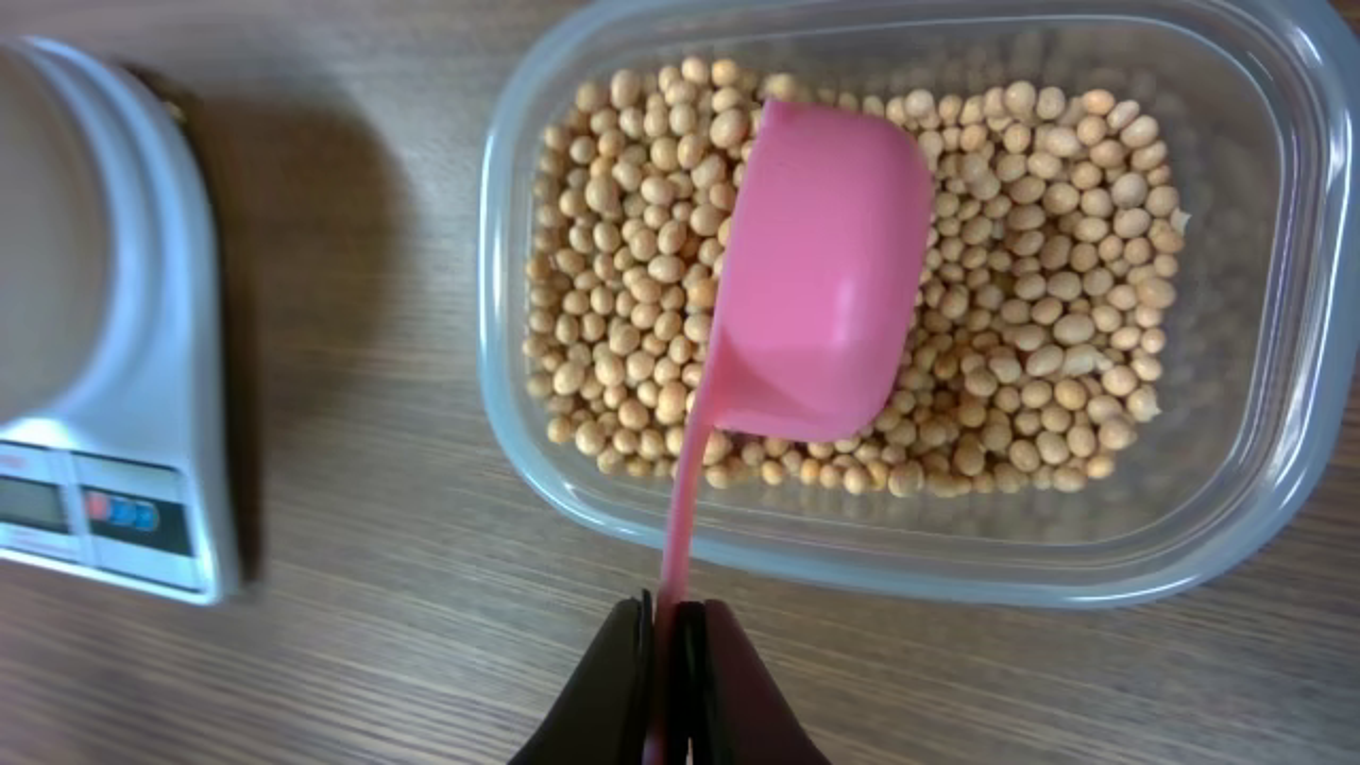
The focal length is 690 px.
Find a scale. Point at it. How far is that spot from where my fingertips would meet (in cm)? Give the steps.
Where the fingertips would meet: at (671, 634), depth: about 9.5 cm
Scale: at (115, 502), depth: about 28.1 cm
Forward = object depth - fingertip depth = 28.1 - 9.5 = 18.6 cm
Right of the fingertips: about -23.0 cm
Down from the fingertips: about 1.5 cm
Total distance = sqrt(forward^2 + right^2 + down^2) = sqrt(18.6^2 + (-23.0)^2 + 1.5^2) = 29.6 cm
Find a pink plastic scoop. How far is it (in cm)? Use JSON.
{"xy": [823, 256], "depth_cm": 12.4}
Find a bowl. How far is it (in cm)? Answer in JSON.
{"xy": [1229, 66], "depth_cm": 11.4}
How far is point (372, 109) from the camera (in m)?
0.244
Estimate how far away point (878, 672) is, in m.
0.209
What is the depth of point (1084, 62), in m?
0.135
